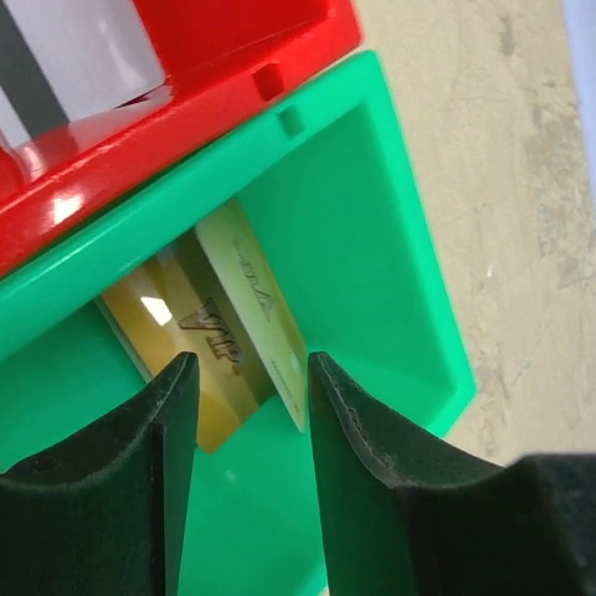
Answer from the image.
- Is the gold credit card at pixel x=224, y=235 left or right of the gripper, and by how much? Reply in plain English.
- That's 1.0 centimeters to the left.
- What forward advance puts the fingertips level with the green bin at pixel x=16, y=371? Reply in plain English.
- 0.7 centimeters or so.
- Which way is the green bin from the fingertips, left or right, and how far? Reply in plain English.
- Close to 7.3 centimeters to the left.
